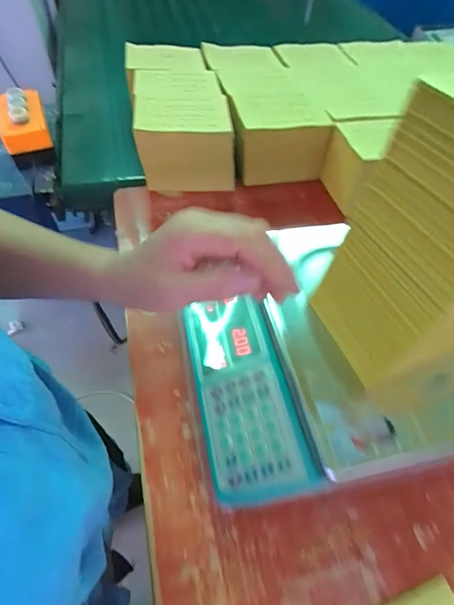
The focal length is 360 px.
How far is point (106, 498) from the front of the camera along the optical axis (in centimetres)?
24.6

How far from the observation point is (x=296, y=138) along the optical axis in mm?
653

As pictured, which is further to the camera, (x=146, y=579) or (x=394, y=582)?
(x=146, y=579)

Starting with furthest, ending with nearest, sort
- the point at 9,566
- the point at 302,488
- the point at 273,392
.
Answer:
the point at 273,392 → the point at 302,488 → the point at 9,566

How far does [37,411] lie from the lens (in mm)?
220

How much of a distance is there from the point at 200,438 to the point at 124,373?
3.380 ft

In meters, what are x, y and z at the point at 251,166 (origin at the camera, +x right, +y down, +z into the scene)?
(0.048, -0.273, 0.718)

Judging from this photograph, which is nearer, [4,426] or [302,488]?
[4,426]

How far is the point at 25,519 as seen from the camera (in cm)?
18.7

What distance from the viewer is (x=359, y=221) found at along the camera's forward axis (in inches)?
12.60

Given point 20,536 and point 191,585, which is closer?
point 20,536

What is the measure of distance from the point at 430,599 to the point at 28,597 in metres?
0.352

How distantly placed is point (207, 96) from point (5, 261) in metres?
0.522

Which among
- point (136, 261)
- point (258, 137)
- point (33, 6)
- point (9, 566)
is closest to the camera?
point (9, 566)

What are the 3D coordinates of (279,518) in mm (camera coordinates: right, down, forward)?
(54, 220, 366)

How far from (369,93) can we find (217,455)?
108.5cm

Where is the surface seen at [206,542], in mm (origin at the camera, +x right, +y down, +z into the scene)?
(-20, 234, 349)

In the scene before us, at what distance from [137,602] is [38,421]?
996 mm

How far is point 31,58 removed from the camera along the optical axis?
93.4 centimetres

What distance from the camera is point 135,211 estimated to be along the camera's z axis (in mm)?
661

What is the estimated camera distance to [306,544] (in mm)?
355

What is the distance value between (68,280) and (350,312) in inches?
10.48

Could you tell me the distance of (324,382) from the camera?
0.363 meters
